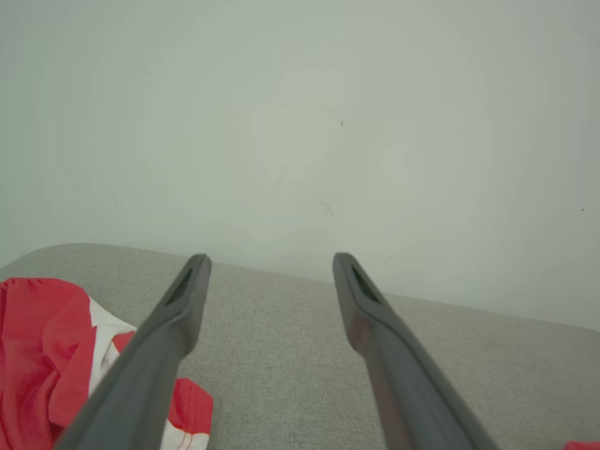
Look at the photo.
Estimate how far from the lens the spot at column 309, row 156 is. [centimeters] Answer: 59.0 centimeters
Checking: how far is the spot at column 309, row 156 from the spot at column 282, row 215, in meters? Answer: 0.126 meters
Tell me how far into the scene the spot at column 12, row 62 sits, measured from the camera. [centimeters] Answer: 46.5 centimeters
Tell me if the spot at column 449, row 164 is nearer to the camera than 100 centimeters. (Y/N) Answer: Y
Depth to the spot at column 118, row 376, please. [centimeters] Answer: 5.9 centimeters
